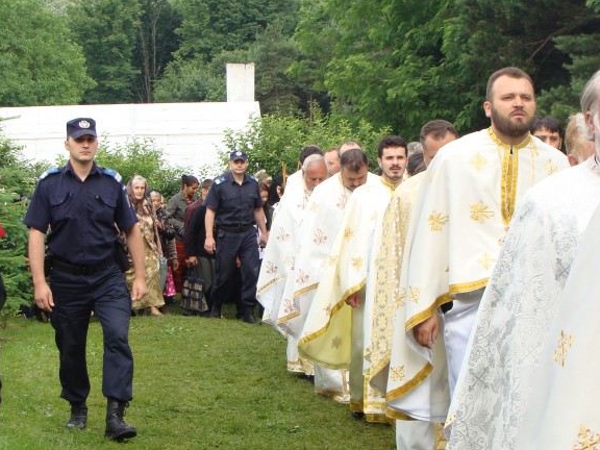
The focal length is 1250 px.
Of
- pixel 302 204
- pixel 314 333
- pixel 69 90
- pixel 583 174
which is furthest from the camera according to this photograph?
pixel 69 90

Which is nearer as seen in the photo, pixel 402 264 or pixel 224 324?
pixel 402 264

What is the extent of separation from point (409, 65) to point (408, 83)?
1075 millimetres

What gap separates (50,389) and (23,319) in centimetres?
591

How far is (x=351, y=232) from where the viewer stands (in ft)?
33.5

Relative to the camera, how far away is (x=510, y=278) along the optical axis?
4.79 metres

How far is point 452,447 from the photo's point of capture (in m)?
4.85

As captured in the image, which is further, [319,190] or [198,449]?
[319,190]

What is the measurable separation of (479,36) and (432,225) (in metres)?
21.7

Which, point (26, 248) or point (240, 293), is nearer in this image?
point (26, 248)

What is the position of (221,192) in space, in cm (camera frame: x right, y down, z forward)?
(-104, -43, 1660)

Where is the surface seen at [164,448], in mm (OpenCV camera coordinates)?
(-941, 1546, 8600)

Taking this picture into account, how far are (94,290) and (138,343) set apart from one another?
225 inches

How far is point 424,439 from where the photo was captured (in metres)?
7.59

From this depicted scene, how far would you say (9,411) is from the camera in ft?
32.1

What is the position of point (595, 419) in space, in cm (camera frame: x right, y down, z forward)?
(84, 55, 351)

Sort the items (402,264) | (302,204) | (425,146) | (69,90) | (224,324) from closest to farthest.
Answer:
1. (402,264)
2. (425,146)
3. (302,204)
4. (224,324)
5. (69,90)

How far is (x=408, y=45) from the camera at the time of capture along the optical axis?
111ft

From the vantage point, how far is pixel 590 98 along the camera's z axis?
4.80 metres

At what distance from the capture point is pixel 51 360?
12.8 meters

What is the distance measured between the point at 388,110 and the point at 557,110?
1055cm

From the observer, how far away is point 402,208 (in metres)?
8.01

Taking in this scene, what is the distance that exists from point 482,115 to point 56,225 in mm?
21818
